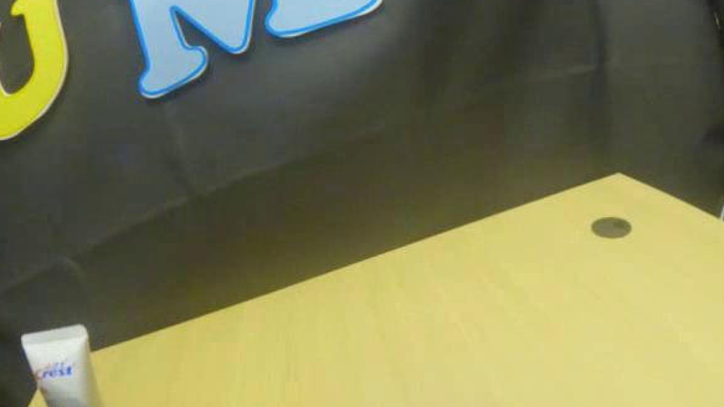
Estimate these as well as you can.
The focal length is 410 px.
[request] Depth reading at the spot at pixel (98, 312) in meters?
[reply] 0.590 meters.
[request] Could you estimate how far the spot at pixel (168, 49) is from the camera in meters?
[reply] 0.483 meters.
[request] I want to know how far the spot at pixel (594, 73) is from the camera. I need it in meters.
[reply] 0.533 meters.
[request] Need depth of the spot at pixel (601, 405) from the camera. I need it in meters.
[reply] 0.231 meters.
[request] Based on this photo, what's the distance between the spot at pixel (594, 73) and the spot at pixel (168, 49) in meters?
[reply] 0.636 meters.
[request] Depth to the spot at pixel (655, 181), please. I need it in meters.
[reply] 0.564 meters.
[request] Where along the depth axis is the spot at pixel (601, 320), counting from the camera in meters?
[reply] 0.317 meters.
